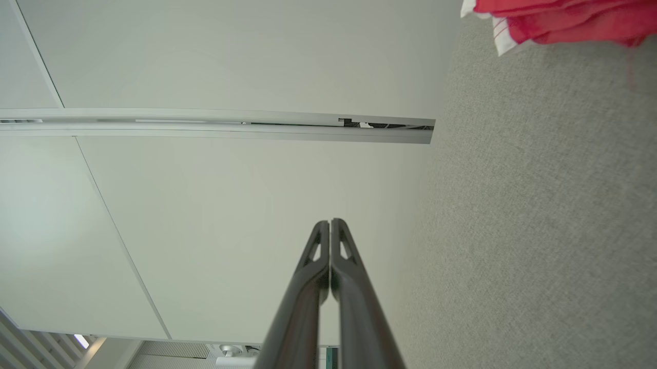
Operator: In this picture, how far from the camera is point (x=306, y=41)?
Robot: 48.5 cm
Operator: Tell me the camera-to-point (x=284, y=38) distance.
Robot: 48.5 cm
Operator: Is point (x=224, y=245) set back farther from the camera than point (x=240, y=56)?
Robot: Yes
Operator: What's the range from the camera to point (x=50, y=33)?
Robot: 47.2 cm
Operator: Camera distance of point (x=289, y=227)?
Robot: 66.7 cm
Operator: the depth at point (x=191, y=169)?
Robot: 58.8 cm
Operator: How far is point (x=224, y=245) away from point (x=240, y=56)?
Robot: 46.1 cm
